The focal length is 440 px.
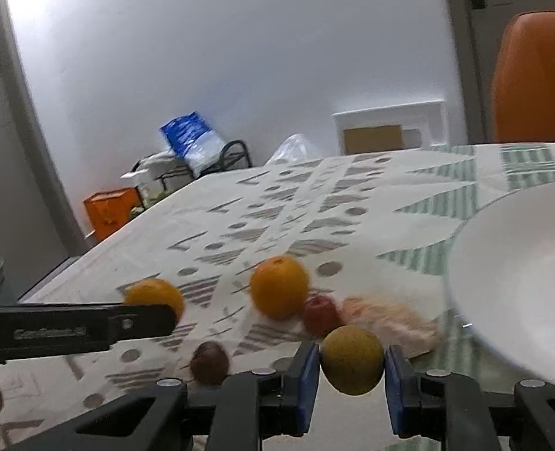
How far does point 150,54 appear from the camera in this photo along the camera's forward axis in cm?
208.9

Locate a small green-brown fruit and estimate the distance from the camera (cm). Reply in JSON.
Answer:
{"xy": [353, 360], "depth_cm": 11.8}

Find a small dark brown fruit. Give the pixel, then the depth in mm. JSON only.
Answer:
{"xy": [209, 363], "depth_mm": 239}

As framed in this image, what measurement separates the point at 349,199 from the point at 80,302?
0.922ft

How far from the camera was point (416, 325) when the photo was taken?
0.22 meters

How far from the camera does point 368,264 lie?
11.92 inches

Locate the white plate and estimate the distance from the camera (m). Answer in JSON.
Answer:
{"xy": [519, 236], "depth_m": 0.247}

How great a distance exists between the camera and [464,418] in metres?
0.07

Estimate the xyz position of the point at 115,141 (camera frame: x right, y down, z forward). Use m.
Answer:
(-0.976, -0.497, 2.463)

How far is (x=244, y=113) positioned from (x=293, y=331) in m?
1.84

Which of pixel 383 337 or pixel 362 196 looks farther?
pixel 362 196

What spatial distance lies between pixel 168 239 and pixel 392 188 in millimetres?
245

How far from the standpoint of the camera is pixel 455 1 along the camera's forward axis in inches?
53.81

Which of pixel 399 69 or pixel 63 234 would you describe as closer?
pixel 399 69

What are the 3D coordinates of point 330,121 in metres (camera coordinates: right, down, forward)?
(0.218, -0.443, 1.828)

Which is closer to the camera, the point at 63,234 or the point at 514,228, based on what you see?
the point at 514,228

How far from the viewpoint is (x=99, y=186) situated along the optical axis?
8.896 feet

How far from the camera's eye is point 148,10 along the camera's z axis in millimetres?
1973

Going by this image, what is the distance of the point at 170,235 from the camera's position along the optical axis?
0.49 m

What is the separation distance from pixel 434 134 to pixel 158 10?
145.5 cm
